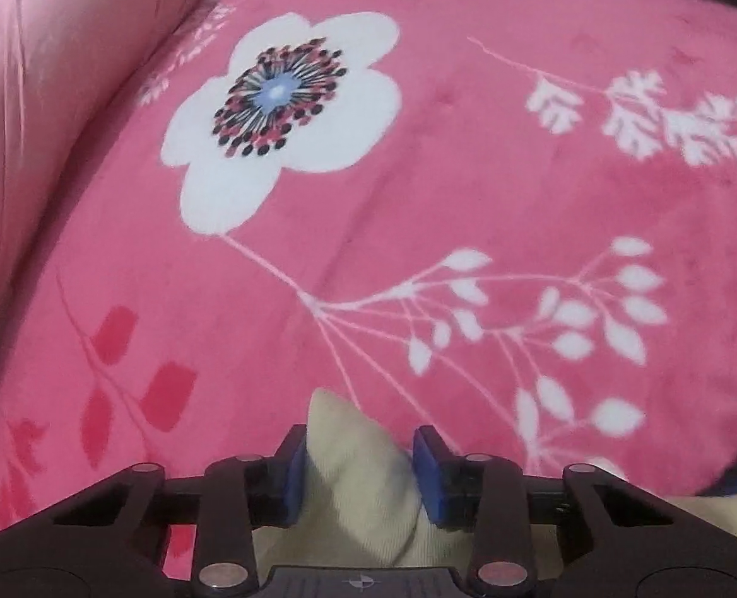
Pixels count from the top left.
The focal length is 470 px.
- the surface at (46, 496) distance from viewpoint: 10.8 inches
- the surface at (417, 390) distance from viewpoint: 8.0 inches
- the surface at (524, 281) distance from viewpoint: 8.0 inches
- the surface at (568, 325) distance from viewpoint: 7.3 inches
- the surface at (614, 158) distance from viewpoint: 8.2 inches
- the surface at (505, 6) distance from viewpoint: 11.8 inches
